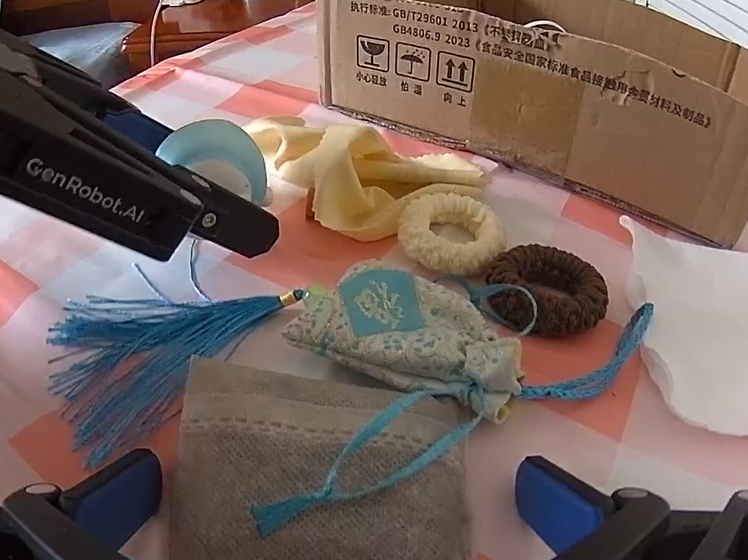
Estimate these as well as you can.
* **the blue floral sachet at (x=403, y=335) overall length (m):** 0.07
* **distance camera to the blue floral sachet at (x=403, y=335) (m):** 0.17
